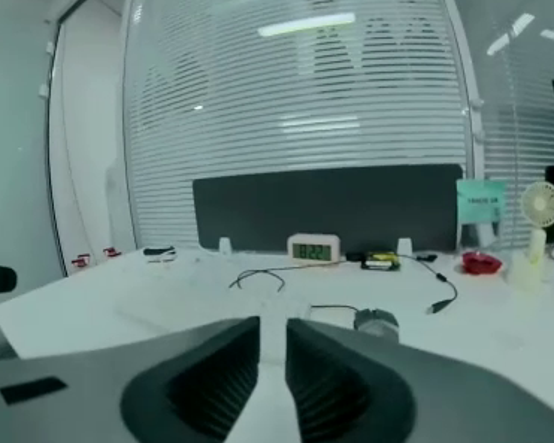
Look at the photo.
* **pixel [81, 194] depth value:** 59.5 in
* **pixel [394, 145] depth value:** 22.8 in
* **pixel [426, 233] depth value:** 21.5 in
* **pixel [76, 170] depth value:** 57.4 in
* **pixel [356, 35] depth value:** 21.4 in
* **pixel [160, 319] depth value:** 13.4 in
